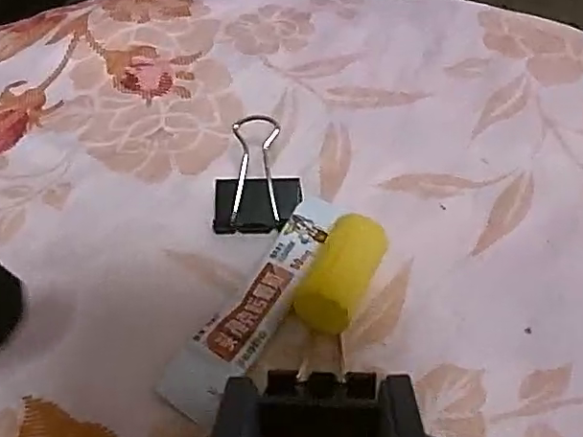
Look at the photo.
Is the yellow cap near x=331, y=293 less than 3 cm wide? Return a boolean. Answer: true
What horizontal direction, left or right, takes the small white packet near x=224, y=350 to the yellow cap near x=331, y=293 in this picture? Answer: right
